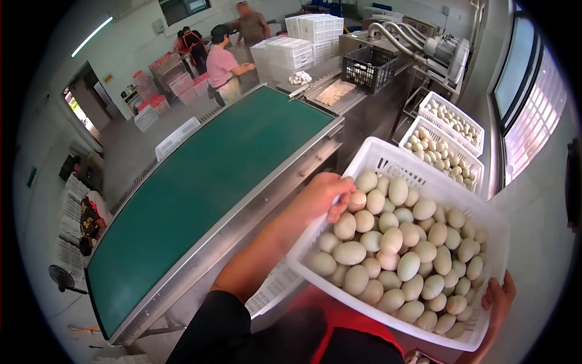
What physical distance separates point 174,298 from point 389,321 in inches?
45.41

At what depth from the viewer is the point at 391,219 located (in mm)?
343

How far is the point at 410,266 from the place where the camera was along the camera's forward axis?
0.281 m

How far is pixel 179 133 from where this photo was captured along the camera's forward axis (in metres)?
1.387

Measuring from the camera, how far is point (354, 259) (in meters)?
0.295

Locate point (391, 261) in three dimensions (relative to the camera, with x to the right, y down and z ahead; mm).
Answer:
(181, 146, 304)

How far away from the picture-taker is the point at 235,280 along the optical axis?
307 mm

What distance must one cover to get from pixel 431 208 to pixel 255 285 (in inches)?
16.40

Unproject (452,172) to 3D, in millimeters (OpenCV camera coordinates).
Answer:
(769, -62, 677)

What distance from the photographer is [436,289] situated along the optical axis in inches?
9.56

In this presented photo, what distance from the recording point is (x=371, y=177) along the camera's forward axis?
390 millimetres

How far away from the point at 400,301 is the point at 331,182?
26.2cm

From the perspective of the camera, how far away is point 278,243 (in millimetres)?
307

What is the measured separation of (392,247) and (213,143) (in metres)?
1.172

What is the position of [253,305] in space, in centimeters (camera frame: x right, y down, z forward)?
(-30.2, 83.3, 108.0)

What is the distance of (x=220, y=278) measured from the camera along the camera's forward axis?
32.4 cm
